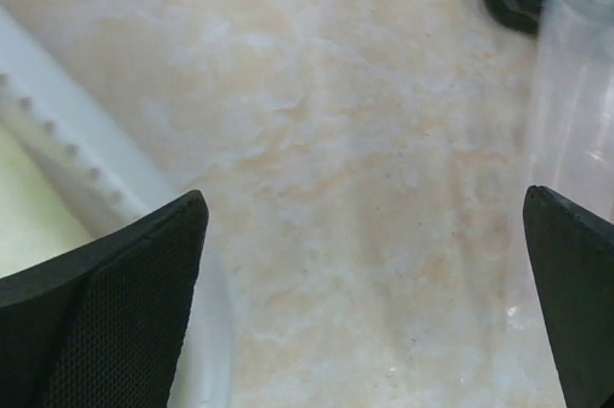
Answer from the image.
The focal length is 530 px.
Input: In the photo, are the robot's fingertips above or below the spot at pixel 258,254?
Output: above
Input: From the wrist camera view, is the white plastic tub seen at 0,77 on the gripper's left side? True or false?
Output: true
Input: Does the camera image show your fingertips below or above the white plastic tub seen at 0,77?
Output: below
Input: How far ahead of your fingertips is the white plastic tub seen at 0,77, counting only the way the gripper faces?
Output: about 2 in
